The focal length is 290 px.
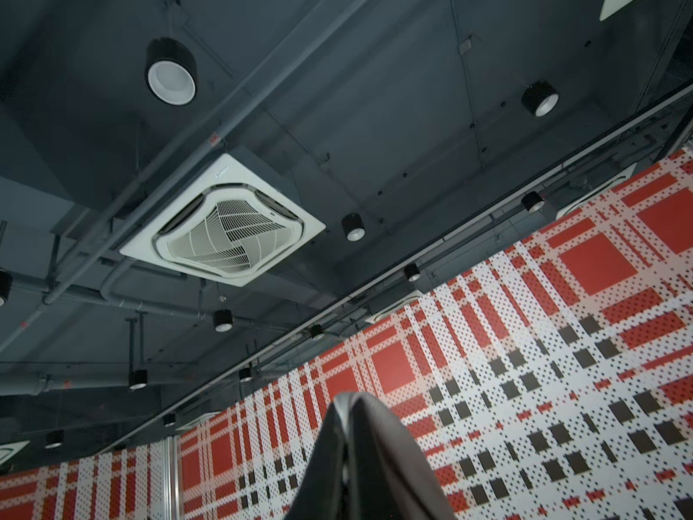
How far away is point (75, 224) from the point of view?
5.939 ft

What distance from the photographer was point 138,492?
2.265ft

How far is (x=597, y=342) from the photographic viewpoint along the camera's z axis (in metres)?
0.415

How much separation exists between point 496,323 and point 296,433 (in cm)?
44.5

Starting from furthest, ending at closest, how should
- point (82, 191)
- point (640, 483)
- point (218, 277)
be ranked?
point (218, 277) → point (82, 191) → point (640, 483)

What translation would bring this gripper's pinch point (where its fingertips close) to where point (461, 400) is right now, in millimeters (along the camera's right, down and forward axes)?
(189, 166, 385)

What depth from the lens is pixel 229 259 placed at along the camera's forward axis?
2174mm

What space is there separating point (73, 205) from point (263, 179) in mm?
1112

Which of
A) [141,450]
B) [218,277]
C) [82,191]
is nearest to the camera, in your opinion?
[141,450]

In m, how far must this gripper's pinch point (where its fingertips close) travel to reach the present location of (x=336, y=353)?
0.537

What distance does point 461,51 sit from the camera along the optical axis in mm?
2403

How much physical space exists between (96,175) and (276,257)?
4.144 feet

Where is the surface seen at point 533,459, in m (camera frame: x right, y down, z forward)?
(0.266, 0.266, 0.418)

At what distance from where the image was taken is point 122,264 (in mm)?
2038

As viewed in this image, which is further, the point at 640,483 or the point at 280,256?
the point at 280,256

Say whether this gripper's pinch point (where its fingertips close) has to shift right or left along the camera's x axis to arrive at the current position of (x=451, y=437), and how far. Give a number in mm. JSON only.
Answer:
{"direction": "right", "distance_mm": 170}

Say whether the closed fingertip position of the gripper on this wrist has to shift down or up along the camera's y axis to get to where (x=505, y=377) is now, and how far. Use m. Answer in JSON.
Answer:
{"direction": "down", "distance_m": 0.123}

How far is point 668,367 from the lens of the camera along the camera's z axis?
14.73 inches

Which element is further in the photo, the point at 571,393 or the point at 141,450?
the point at 141,450

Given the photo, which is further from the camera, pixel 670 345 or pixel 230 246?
pixel 230 246

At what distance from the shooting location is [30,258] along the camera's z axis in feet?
7.221

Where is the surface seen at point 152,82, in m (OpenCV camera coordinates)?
(-0.707, -0.608, 1.055)

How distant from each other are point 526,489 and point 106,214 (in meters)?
2.240

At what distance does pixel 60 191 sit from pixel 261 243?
3.752 ft

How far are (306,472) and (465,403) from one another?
48.9 centimetres

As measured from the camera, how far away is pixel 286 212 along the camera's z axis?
198.4cm

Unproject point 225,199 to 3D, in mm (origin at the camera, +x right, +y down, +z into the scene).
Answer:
(-697, -331, 1683)
